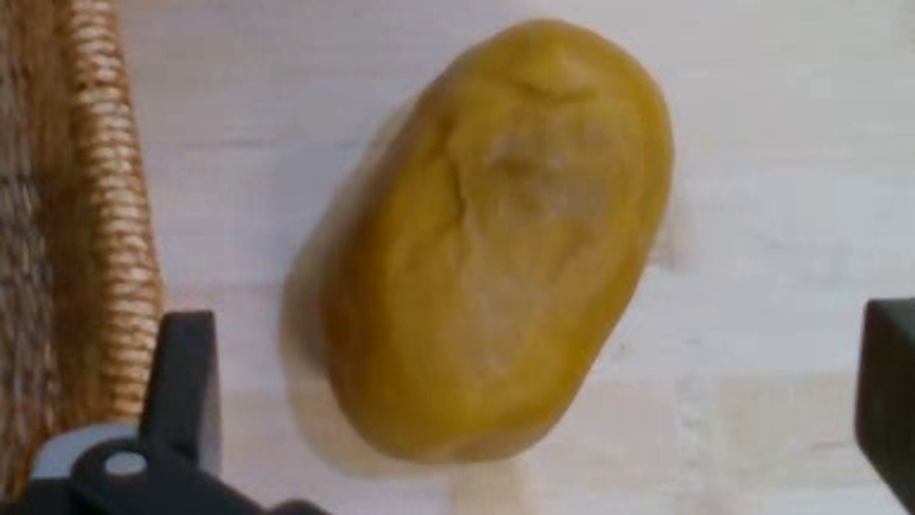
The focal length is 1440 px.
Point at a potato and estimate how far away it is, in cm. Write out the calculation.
Position in the image: (487, 268)
Endpoints: (380, 446), (611, 45)
Size in pixels = sqrt((611 - 380)^2 + (446 - 45)^2) = 463 px
Real size ≈ 9.1 cm
Distance from the camera = focal length * real size / size in pixels = 1440 * 9.1 / 463 = 28.3 cm
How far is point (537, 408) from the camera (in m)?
0.267
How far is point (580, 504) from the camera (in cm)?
30.9
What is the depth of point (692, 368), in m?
0.318
